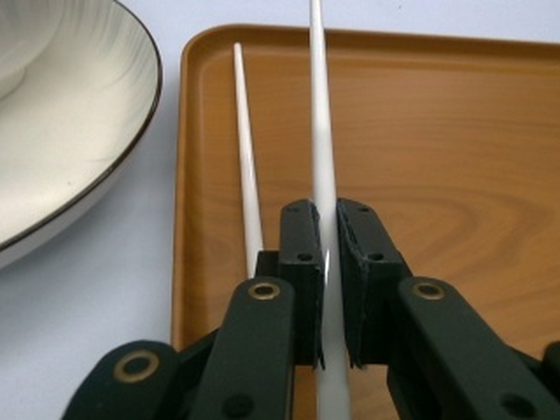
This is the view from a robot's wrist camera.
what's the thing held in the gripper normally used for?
picking up food to eat
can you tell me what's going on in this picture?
a black gripper is holding a white chopstick over a brown tray, with another chopstick lying on the tray and a pale dish off to the left.
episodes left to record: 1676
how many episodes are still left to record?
1676 episodes
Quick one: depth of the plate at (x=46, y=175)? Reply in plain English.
That's 138 millimetres.
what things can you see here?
two white chopsticks, a brown wood-look tray, a pale dish with a dark rim, and a black gripper.
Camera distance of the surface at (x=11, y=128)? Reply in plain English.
Roughly 148 millimetres.
